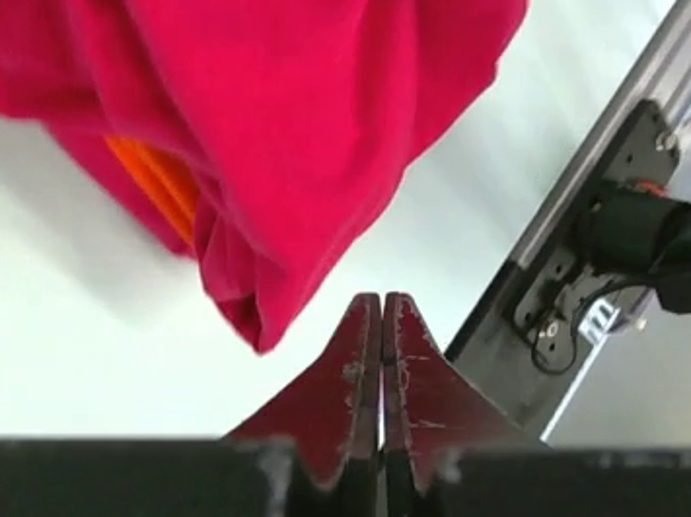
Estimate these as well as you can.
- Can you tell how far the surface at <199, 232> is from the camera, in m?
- 0.307 m
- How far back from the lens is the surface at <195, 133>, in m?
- 0.244 m
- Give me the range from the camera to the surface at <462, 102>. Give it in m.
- 0.347 m
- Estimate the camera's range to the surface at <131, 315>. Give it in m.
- 0.351 m
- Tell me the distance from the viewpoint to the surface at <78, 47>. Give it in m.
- 0.229 m
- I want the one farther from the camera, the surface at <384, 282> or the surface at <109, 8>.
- The surface at <384, 282>
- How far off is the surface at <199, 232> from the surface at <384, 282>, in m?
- 0.153 m
